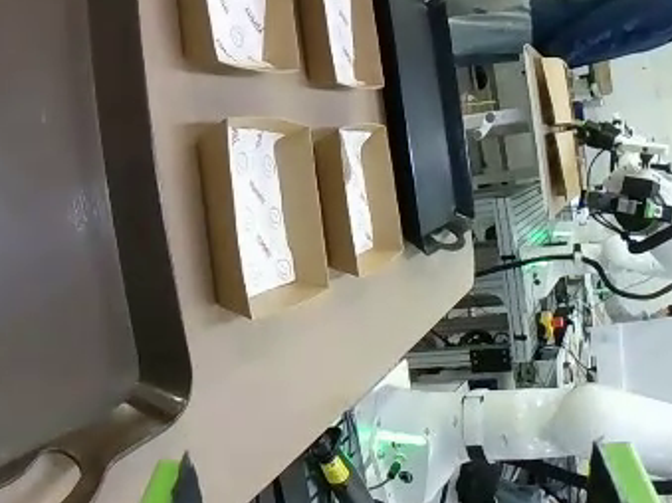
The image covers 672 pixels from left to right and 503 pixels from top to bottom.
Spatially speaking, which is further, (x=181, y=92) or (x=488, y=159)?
(x=488, y=159)

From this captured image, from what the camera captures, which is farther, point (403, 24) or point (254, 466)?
point (403, 24)

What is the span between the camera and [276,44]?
2.032 feet

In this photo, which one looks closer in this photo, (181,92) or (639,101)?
(181,92)

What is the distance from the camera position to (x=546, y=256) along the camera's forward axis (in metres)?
2.56

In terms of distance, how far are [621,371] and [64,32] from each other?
2.68 m

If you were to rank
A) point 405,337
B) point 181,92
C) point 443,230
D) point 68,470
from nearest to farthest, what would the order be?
point 68,470 < point 181,92 < point 405,337 < point 443,230

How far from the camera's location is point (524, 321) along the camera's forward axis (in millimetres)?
2518

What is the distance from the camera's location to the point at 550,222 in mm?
2975

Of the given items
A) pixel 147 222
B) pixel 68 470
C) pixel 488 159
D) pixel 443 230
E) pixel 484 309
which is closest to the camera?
pixel 68 470

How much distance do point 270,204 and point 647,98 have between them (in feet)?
14.58

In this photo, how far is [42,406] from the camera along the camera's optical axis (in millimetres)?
351

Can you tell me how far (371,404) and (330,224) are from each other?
1.614 ft

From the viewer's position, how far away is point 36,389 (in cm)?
34.8

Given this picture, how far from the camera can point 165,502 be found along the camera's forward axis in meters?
0.12

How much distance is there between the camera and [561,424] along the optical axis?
3.246 feet

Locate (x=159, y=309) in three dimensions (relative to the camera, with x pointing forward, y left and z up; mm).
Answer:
(426, 107, -35)

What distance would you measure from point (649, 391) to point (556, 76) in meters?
1.31

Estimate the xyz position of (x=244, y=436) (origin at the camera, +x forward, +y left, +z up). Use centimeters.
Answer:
(52.7, 7.0, -13.9)

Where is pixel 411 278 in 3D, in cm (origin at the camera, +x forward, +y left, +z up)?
(89.4, -9.4, -3.4)

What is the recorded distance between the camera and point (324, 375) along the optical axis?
65.6 cm

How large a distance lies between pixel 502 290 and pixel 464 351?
0.948ft

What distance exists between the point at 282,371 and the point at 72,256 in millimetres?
250
